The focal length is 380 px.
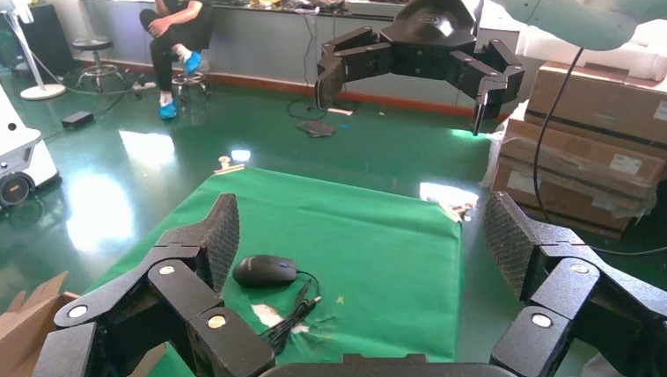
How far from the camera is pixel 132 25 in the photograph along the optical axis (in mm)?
3745

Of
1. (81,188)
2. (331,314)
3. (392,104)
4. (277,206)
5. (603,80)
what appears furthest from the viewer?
(392,104)

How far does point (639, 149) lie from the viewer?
1.613 meters

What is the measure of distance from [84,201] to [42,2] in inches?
112.70

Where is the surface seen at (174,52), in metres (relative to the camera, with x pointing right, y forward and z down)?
(-1.281, 3.080, -1.102)

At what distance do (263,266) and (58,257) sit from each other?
5.491 feet

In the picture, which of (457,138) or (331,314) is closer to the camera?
(331,314)

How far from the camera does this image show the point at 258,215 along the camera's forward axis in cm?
82.4

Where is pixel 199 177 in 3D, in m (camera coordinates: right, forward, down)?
(-0.832, 2.386, -0.066)

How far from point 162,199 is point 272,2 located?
195.1cm

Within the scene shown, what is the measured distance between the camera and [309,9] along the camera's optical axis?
10.170ft

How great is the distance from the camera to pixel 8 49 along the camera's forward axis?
3732 mm

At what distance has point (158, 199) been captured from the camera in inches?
87.03

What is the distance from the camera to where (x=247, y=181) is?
929 millimetres

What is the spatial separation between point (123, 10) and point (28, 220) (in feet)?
8.334

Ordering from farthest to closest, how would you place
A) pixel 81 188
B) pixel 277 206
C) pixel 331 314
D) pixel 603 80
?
pixel 81 188 > pixel 603 80 > pixel 277 206 > pixel 331 314

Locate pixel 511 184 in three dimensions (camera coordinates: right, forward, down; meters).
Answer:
(0.922, 1.961, -0.023)

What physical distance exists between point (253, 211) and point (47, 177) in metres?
2.103

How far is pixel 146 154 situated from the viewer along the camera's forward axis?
103.17 inches

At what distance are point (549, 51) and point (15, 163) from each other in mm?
2820

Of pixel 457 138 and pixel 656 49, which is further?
pixel 457 138

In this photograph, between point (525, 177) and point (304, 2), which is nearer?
point (525, 177)

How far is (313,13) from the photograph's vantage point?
10.071 ft
